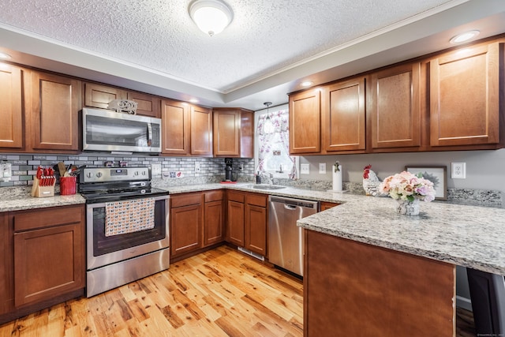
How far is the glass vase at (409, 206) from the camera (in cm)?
134.1
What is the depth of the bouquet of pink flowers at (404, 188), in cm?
129.6
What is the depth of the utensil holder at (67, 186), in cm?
220.5
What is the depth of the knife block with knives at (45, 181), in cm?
206.8
